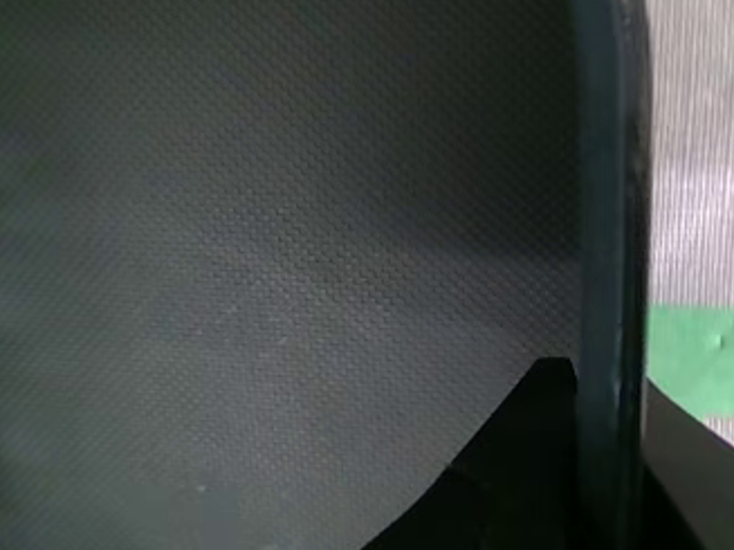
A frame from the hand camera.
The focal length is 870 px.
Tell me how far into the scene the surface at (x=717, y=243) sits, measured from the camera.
13.8 centimeters.
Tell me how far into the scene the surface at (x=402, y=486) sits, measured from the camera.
16.2 centimeters.
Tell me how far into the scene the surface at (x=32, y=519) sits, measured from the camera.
19.2 centimeters.
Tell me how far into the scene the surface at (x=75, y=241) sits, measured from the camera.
17.1 centimeters.
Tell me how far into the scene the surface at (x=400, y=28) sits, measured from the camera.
14.0 centimeters.
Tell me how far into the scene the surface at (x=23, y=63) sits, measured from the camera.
16.4 centimeters.
